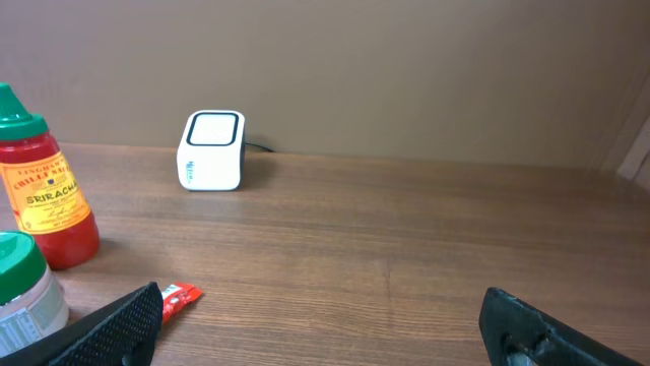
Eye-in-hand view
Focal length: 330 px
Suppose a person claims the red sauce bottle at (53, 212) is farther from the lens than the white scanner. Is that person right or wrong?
wrong
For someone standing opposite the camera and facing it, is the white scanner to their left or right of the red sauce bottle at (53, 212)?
left
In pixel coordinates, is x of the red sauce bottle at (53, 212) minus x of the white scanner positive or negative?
negative
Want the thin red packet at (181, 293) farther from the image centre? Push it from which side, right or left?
right
